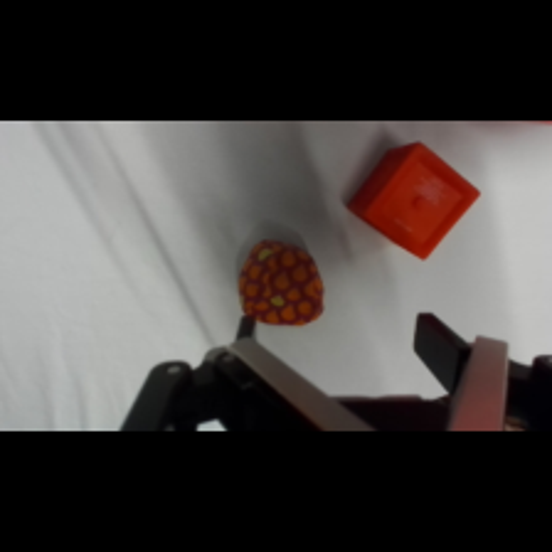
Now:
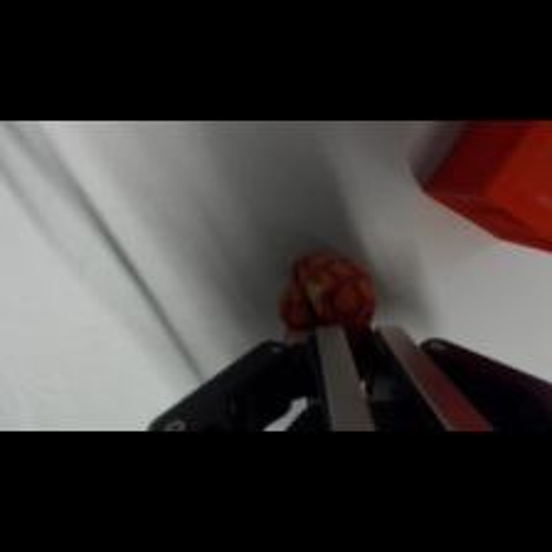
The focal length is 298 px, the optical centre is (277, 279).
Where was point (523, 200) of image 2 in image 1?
[386, 220]
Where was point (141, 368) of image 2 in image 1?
[155, 307]
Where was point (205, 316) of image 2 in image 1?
[202, 275]
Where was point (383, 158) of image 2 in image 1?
[323, 184]
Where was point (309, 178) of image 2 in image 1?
[277, 192]
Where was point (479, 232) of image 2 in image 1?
[380, 236]
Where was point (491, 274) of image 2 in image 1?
[387, 263]
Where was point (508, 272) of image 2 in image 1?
[398, 263]
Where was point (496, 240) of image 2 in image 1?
[391, 242]
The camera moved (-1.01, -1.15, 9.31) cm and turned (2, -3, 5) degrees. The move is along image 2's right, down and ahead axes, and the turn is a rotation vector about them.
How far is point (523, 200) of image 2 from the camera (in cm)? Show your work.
In image 1: (386, 220)
Lens distortion: small
Without the rotation = (386, 220) rotated by (-2, 3, -5) degrees = (398, 220)
Disparity in x = 398 − 523 = -125 px
Pixels from centre = 398 − 277 = 121 px
Depth = (focal length × move right − pixels from centre × move ahead) ÷ disparity = (298 × (-1.01) − 121 × 9.31) ÷ (-125) = (-300.98 − 1126.51) ÷ (-125) = -1427.49 ÷ (-125) = 11.4 cm
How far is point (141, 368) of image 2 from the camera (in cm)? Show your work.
In image 1: (155, 307)
Lens distortion: small
Without the rotation = (155, 307) rotated by (-2, 3, -5) degrees = (176, 327)
Disparity in y = 327 − 368 = -41 px
Pixels from centre = 327 − 279 = 48 px
Depth = (focal length × move down − pixels from centre × move ahead) ÷ disparity = (298 × (-1.15) − 48 × 9.31) ÷ (-41) = (-342.7 − 446.88) ÷ (-41) = -789.58 ÷ (-41) = 19.3 cm
